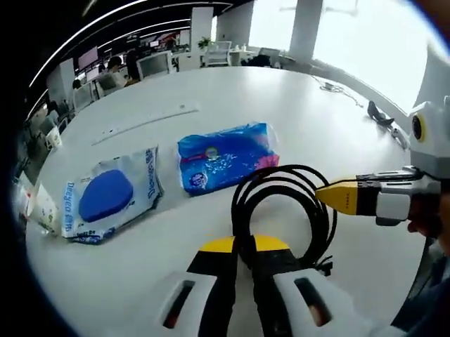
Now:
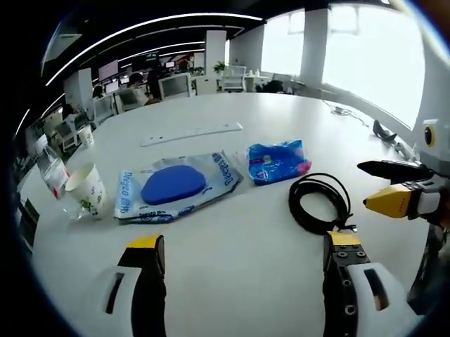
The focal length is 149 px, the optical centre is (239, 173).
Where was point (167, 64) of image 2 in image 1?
[151, 44]
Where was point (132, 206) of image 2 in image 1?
[73, 224]
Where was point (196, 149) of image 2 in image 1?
[137, 144]
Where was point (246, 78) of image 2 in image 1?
[231, 53]
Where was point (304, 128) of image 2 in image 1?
[283, 105]
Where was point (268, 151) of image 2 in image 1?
[212, 142]
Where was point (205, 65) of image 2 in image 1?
[190, 42]
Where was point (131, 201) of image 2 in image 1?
[73, 218]
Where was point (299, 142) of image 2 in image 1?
[264, 125]
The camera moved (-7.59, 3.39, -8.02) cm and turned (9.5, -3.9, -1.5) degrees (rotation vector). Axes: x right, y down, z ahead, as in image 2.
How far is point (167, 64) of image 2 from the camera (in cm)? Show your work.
In image 1: (151, 44)
Lens distortion: too large to triangulate
Depth ≈ 356.5 cm
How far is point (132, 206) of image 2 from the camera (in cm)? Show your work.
In image 1: (73, 224)
Lens distortion: too large to triangulate
Depth ≈ 18.4 cm
